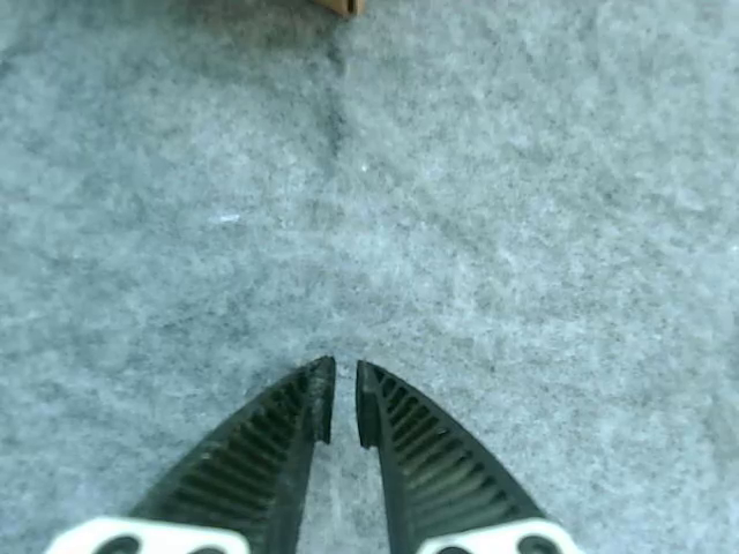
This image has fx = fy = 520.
Query: Q: distance between the surface at (617,359) and the surface at (530,341)?
Result: My estimate is 2.4 centimeters.
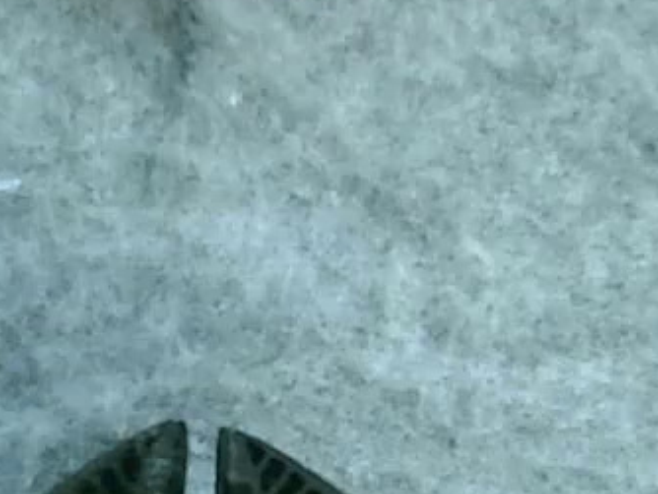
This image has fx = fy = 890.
Query: Q: distance between the surface at (657,380) and the surface at (633,172)?
Result: My estimate is 3.4 centimeters.
